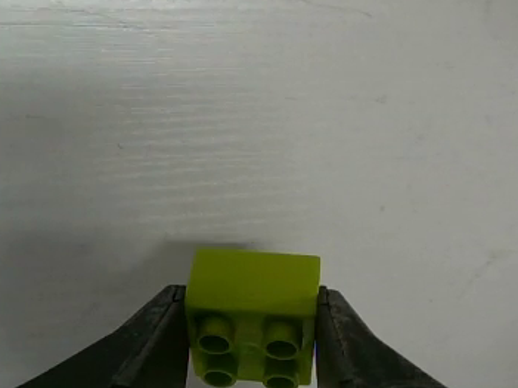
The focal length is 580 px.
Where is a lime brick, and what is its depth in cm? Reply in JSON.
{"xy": [253, 322], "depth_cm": 13.7}
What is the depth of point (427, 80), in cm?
17.6
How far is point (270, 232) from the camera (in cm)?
17.4
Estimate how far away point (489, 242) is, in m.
0.206
